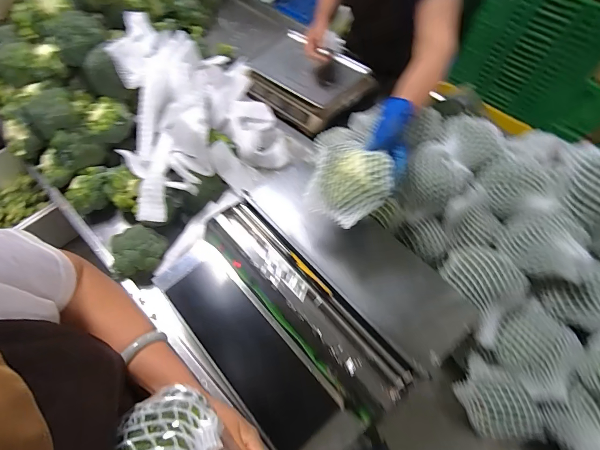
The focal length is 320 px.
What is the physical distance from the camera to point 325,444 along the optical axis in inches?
21.13

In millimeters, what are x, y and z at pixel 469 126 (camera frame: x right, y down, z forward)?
(338, -195, 706)

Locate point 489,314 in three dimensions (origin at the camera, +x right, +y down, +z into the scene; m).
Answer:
(0.339, 0.164, 0.610)

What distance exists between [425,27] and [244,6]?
3.055 ft

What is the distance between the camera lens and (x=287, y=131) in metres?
1.056

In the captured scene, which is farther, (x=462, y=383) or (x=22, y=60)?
(x=22, y=60)

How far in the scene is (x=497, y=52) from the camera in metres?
1.735

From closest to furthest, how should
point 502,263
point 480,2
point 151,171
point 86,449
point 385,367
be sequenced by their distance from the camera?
point 86,449 < point 385,367 < point 502,263 < point 151,171 < point 480,2

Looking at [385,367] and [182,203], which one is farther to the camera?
[182,203]

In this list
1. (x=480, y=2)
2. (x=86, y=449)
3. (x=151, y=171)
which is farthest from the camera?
(x=480, y=2)

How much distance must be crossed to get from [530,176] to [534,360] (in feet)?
1.080

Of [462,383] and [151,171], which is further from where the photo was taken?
[151,171]

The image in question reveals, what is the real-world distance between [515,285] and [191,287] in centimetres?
61.6

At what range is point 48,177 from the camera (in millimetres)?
823

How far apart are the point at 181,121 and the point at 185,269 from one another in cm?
37.0

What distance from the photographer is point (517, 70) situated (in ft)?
5.536

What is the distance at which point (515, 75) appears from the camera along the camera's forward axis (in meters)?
1.691

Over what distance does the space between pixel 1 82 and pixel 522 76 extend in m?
2.081

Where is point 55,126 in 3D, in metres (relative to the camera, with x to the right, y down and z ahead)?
(-0.597, -0.238, 0.755)

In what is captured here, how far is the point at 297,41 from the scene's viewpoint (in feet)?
3.590

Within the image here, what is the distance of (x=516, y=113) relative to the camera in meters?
1.698

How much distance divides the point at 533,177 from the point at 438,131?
7.60 inches

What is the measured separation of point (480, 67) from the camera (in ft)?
5.960
